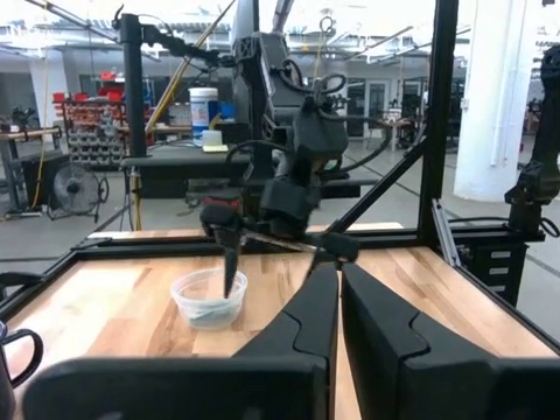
From the camera's point of view, is point 84,223 or point 355,229 farther away? Return JSON.

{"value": "point 84,223"}

Point 338,114 or point 516,280: which one is farther away from the camera? Return JSON.

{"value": "point 516,280"}

Which of point 515,149 and point 140,295 is at the greater distance from the camera? Return JSON.

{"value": "point 515,149"}

quick q: point 281,99 under 9.5 inches from the cam? Return JSON.

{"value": false}

From point 84,223, how far is point 516,280 (inches)? Round it. Return JSON.

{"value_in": 133}

